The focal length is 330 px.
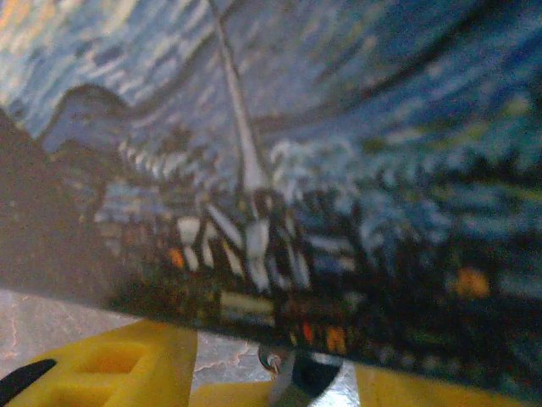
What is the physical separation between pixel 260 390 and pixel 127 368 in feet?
0.154

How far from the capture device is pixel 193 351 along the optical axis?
0.090 meters

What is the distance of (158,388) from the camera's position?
2.57 inches

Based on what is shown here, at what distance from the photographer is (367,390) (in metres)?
0.080

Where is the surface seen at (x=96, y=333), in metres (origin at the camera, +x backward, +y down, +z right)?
(-0.231, 0.093, -0.125)

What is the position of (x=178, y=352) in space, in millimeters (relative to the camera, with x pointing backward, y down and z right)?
(-77, 36, -23)

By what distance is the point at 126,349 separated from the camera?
71 millimetres

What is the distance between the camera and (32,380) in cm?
5.8

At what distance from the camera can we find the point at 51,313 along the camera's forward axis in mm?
249

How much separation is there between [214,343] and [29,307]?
18.5 cm

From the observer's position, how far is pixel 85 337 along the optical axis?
0.789 ft

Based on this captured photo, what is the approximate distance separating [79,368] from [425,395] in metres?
0.063

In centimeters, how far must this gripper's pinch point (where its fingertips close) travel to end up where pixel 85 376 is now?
4.9

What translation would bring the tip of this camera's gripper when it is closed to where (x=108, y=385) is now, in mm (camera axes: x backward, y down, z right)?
(36, -3, -30)

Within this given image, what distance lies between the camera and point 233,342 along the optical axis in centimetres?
17.0

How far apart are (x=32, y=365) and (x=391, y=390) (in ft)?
0.228

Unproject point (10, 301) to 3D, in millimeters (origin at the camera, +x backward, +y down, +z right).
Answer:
(-273, 84, -220)

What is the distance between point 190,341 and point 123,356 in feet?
0.064

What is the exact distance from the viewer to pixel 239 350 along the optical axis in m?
0.170
